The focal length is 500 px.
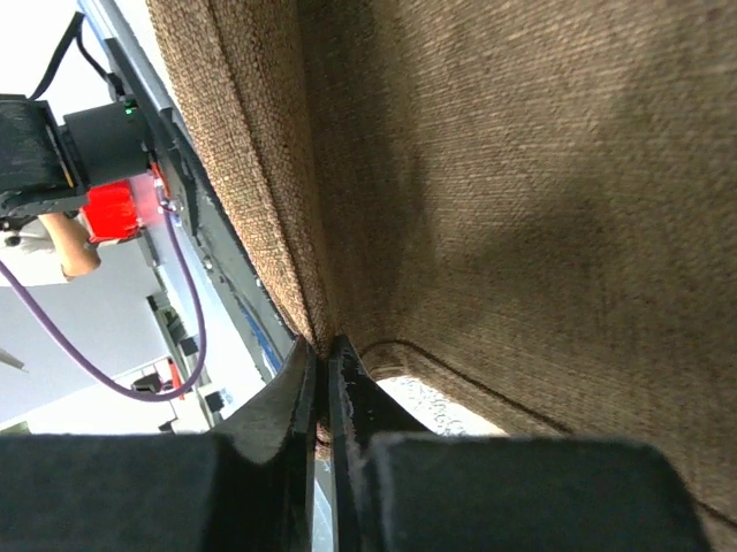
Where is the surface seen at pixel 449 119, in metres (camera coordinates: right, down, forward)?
(0.018, -0.036, 0.115)

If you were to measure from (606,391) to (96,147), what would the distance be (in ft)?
1.32

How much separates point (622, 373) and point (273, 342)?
26.2cm

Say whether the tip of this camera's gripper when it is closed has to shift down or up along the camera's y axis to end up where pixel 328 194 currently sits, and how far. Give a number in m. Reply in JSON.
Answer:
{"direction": "up", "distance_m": 0.044}

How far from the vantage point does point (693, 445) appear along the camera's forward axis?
0.331 feet

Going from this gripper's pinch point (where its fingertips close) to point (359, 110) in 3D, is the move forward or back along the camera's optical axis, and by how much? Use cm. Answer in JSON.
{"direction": "back", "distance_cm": 1.8}

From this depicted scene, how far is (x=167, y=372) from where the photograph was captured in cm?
227.9

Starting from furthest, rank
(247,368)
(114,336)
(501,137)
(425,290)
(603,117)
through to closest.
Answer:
1. (114,336)
2. (247,368)
3. (425,290)
4. (501,137)
5. (603,117)

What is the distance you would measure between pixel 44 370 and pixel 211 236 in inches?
77.35

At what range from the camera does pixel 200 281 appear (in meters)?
0.50

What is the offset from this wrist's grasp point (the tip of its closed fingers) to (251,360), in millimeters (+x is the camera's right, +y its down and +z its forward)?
(-87, 52, 270)

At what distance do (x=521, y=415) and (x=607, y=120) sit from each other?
8.7 cm

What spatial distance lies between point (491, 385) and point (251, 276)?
8.32 inches

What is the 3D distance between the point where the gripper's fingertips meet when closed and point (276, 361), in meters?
0.21

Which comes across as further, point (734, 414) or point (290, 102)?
point (290, 102)

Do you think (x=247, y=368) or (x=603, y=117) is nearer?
(x=603, y=117)

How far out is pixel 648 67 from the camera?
0.08m

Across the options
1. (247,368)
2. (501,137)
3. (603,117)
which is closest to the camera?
(603,117)

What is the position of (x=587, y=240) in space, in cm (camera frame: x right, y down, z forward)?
(4.2, -0.7, 10.0)

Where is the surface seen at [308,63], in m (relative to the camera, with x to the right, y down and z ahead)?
(-0.016, -0.055, 0.129)

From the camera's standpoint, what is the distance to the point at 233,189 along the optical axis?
0.418 feet

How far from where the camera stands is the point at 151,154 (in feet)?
1.34

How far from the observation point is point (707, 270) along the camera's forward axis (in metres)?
0.08

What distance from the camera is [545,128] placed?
3.78 inches

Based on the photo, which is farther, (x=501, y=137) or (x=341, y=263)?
(x=341, y=263)

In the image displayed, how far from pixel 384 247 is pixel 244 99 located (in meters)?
0.06

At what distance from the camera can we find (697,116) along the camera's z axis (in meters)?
0.07
